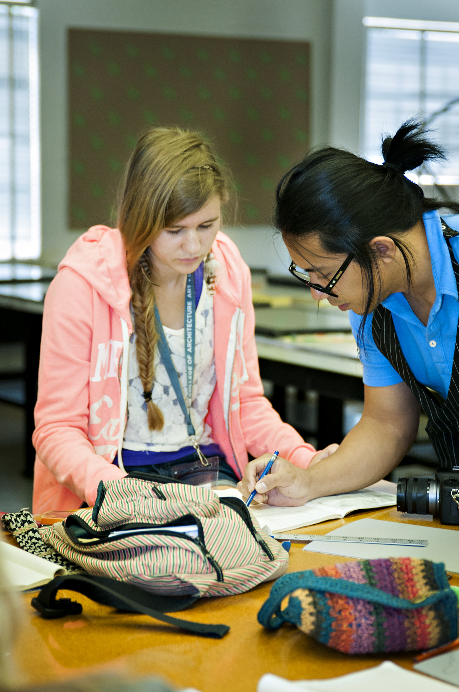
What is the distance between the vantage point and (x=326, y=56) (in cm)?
657

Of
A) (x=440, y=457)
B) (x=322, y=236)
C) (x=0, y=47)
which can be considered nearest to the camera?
(x=322, y=236)

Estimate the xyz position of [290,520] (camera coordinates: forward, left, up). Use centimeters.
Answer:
(119, -10, -27)

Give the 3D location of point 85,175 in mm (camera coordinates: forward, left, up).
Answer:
(5793, 1097, 1295)

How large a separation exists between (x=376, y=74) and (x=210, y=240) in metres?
5.62

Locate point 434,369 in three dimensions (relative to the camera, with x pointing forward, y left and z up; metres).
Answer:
(1.38, -0.37, -0.04)

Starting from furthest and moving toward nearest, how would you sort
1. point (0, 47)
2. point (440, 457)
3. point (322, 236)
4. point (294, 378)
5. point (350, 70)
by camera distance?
1. point (350, 70)
2. point (0, 47)
3. point (294, 378)
4. point (440, 457)
5. point (322, 236)

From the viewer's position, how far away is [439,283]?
129 centimetres

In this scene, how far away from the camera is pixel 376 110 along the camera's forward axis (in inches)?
262

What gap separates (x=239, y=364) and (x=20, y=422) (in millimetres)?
3727

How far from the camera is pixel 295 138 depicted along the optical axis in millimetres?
6543

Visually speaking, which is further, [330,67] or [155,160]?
[330,67]

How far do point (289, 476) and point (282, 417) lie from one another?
2.60m

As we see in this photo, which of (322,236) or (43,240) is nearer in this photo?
(322,236)

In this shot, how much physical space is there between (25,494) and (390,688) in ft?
9.87

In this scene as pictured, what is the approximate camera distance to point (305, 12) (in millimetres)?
6445

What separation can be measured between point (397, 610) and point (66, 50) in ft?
18.7

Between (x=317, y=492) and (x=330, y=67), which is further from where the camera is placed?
(x=330, y=67)

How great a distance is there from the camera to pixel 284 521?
3.91 ft

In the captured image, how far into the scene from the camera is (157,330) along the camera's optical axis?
64.5 inches

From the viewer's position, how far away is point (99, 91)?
228 inches

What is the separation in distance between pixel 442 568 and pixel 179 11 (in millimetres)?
6041

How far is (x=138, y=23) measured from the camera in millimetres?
5922
